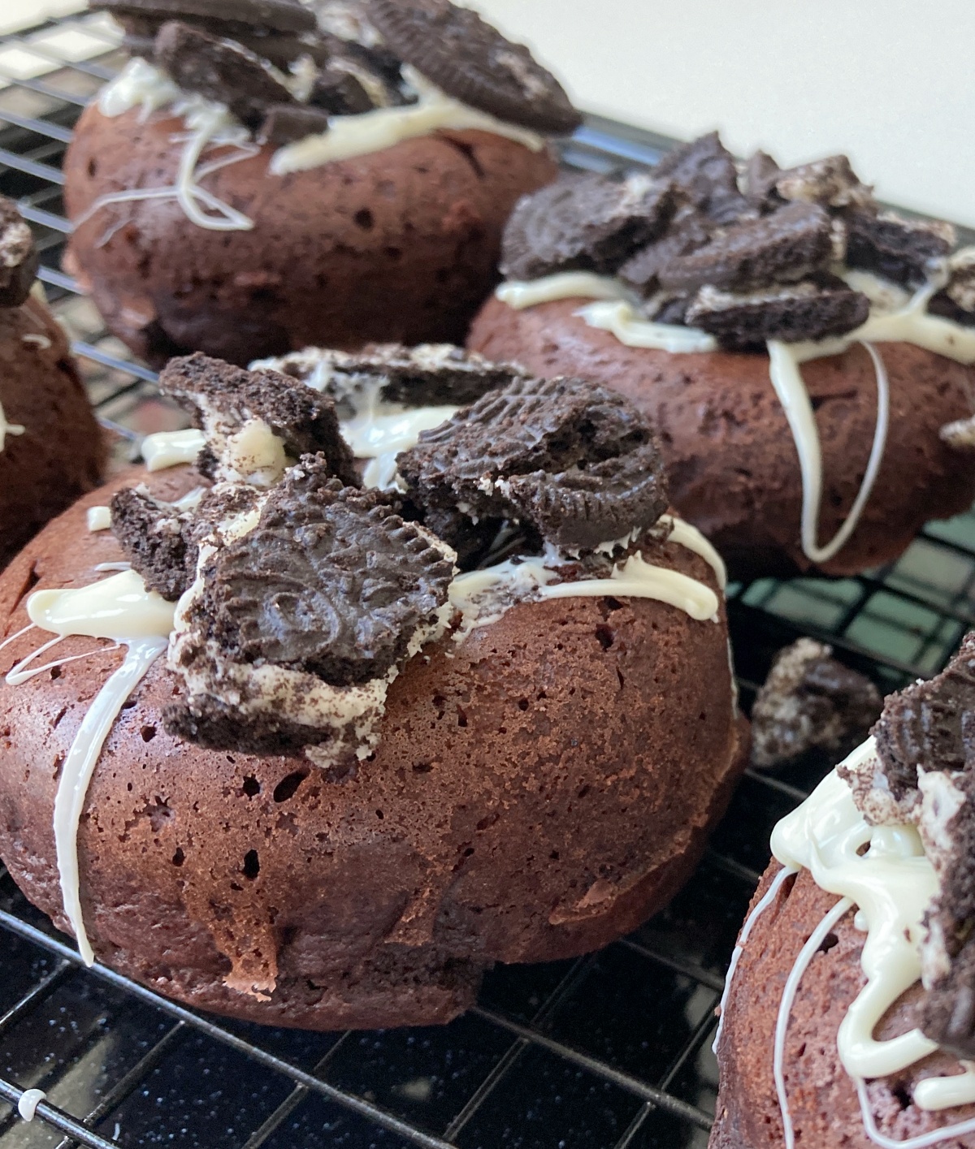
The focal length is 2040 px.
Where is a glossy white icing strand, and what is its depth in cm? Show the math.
Pixel: (84, 771)
Opposite edges: (84, 962), (135, 640)
Size in pixels = sqrt((135 - 84)**2 + (962 - 640)**2) = 326 px
Physical size ~ 3.7 cm
Depth = focal length * physical size / size in pixels = 2040 * 3.7 / 326 = 23.2 cm
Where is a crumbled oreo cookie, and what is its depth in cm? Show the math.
Pixel: (305, 617)
Opposite edges: (197, 741), (395, 511)
Size in pixels = sqrt((395 - 197)**2 + (741 - 511)**2) = 303 px
Physical size ~ 3.2 cm
Depth = focal length * physical size / size in pixels = 2040 * 3.2 / 303 = 21.5 cm
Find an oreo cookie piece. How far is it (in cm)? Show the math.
Pixel: (544, 463)
Opposite edges: (399, 456), (664, 472)
Size in pixels = sqrt((664 - 399)**2 + (472 - 456)**2) = 265 px
Physical size ~ 3.1 cm
Depth = focal length * physical size / size in pixels = 2040 * 3.1 / 265 = 23.9 cm
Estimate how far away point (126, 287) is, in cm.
32.9
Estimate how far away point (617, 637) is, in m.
0.239
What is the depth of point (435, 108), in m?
0.329
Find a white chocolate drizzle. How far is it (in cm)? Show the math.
Pixel: (284, 158)
Opposite edges: (105, 114), (543, 138)
Size in pixels = sqrt((543 - 105)**2 + (138 - 114)**2) = 439 px
Physical size ~ 6.9 cm
Depth = focal length * physical size / size in pixels = 2040 * 6.9 / 439 = 32.1 cm
